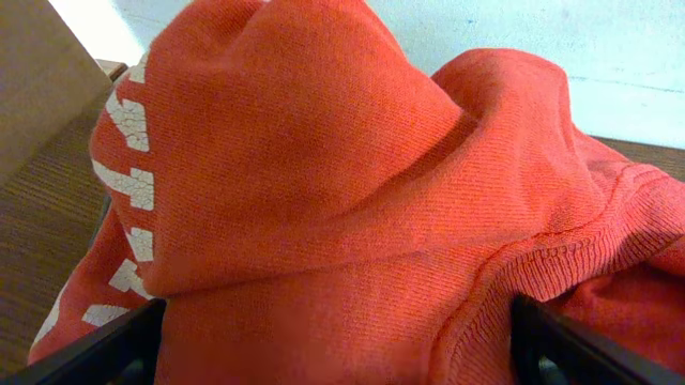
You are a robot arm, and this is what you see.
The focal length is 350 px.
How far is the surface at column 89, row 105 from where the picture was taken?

11.2 in

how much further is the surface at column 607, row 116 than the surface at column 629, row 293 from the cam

4.3 in

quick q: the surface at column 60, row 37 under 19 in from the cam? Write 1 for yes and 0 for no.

1

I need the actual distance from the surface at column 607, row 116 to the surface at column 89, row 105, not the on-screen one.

14.9 in

